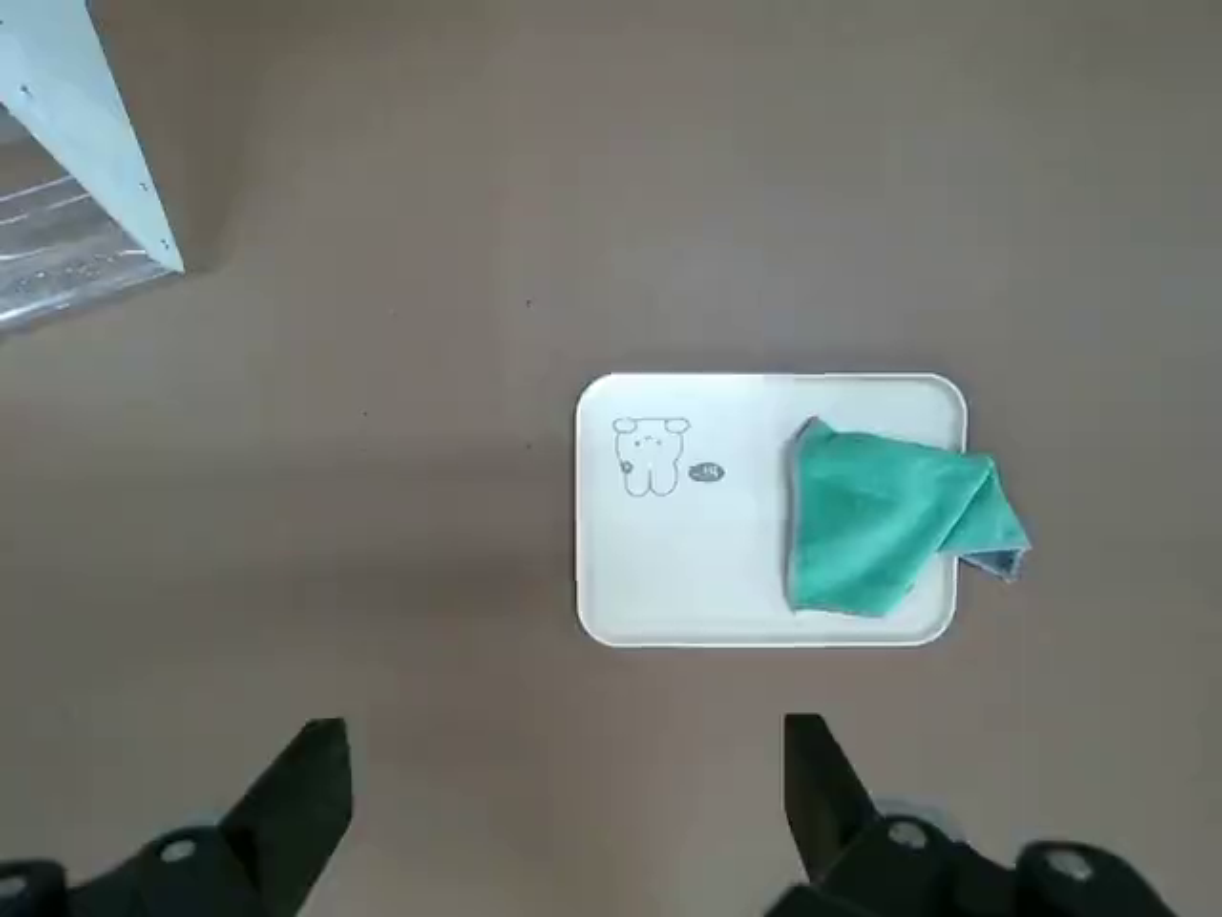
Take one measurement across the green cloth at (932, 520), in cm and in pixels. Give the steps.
Real size ≈ 17.4 cm
Edge pixels: (793, 516), (1020, 523)
Apparent size = √((1020 − 793)² + (523 − 516)²) = 227 px
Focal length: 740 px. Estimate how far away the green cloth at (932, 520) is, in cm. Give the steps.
Distance = focal length × real size / apparent size = 740 × 17.4 / 227 = 56.7 cm
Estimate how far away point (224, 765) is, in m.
0.62
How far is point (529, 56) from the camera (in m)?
0.55
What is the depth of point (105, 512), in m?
0.59
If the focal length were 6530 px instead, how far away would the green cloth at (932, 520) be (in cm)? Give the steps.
Distance = focal length × real size / apparent size = 6530 × 17.4 / 227 = 500.5 cm
